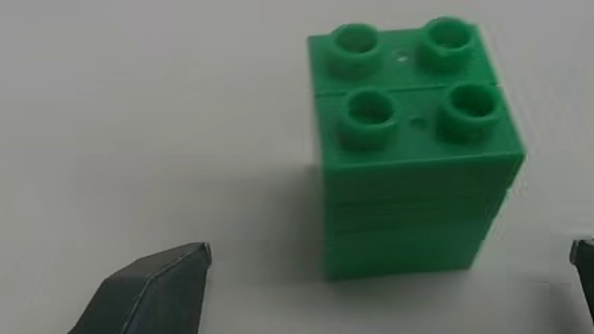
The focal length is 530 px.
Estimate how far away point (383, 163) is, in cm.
8.4
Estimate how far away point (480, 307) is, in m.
0.11
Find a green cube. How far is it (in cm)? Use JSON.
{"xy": [414, 151], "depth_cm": 8.5}
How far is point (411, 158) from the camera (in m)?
0.08
